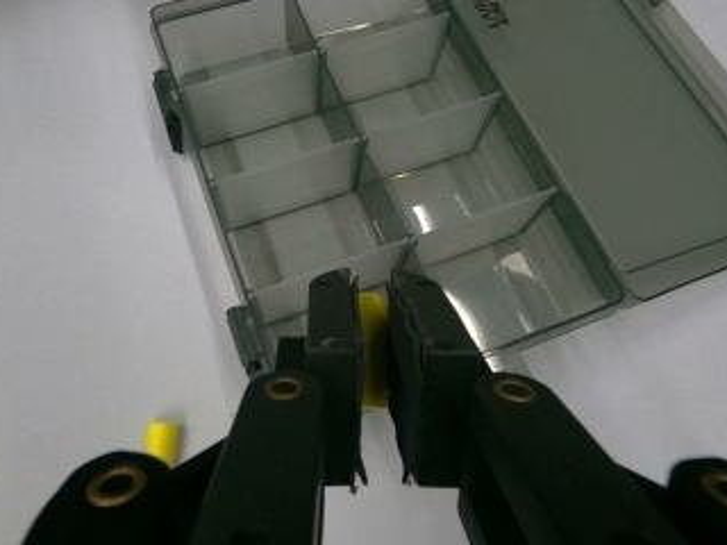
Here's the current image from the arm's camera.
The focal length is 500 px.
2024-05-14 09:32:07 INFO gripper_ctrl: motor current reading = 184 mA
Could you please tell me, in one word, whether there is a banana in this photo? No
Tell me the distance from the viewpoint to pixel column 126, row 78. 24.9 centimeters
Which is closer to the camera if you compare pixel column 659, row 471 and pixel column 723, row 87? Pixel column 659, row 471
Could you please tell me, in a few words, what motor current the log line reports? 184 mA
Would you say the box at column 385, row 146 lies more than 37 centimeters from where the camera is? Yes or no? No
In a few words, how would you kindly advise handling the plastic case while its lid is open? Gently, without straining the hinge.
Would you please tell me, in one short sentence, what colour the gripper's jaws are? The gripper's jaws are black.
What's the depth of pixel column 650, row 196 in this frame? 24.1 centimeters
